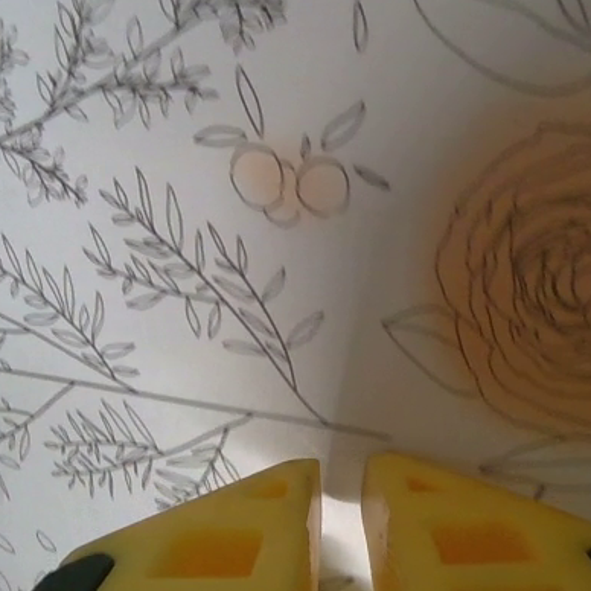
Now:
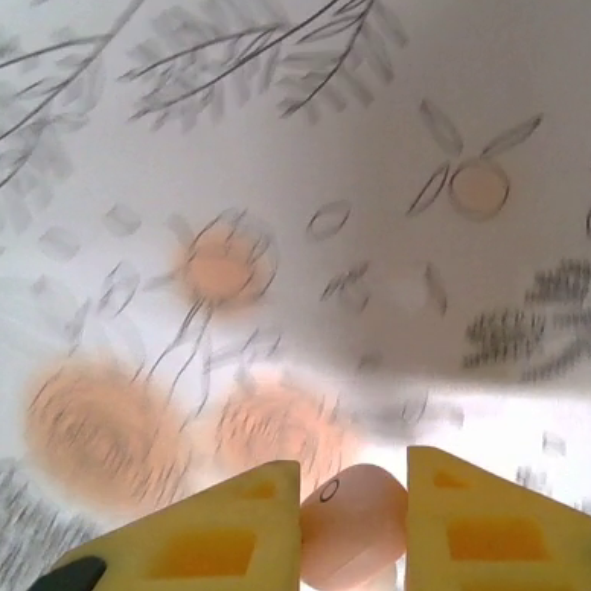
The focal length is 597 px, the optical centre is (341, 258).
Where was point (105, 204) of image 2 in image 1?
[34, 526]
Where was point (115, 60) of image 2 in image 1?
[39, 431]
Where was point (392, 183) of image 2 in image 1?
hidden
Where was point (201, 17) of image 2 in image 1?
[98, 423]
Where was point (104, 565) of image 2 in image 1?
on the gripper
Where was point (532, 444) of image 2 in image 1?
out of view
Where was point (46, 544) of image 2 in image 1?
out of view
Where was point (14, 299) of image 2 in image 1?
out of view
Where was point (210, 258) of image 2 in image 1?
out of view
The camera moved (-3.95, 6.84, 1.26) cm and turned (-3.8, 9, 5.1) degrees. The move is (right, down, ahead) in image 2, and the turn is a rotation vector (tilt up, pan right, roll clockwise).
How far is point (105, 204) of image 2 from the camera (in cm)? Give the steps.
In image 1: (34, 526)
Lens distortion: small
Without the rotation = (34, 526) rotated by (3.8, -9, -5.1) degrees = (-58, 535)
Parallax in y = 535 - 204 = 331 px
Pixels from centre = 535 - 258 = 277 px
Depth = (focal length · move down - pixels from centre · move ahead) / parallax = (597 · 6.84 - 277 · 1.26) / 331 = (4083.48 - 349.02) / 331 = 3734.46 / 331 = 11.3 cm
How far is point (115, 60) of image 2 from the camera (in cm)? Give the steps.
In image 1: (39, 431)
Lens distortion: small
Without the rotation = (39, 431) rotated by (3.8, -9, -5.1) degrees = (-65, 436)
Parallax in y = 436 - 60 = 376 px
Pixels from centre = 436 - 258 = 178 px
Depth = (focal length · move down - pixels from centre · move ahead) / parallax = (597 · 6.84 - 178 · 1.26) / 376 = (4083.48 - 224.28) / 376 = 3859.2 / 376 = 10.3 cm
